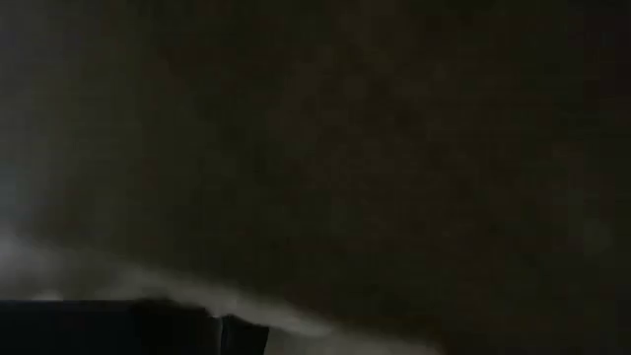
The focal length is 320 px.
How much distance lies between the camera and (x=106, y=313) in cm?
3.6

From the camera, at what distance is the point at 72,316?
0.036 metres

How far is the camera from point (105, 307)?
3.6cm
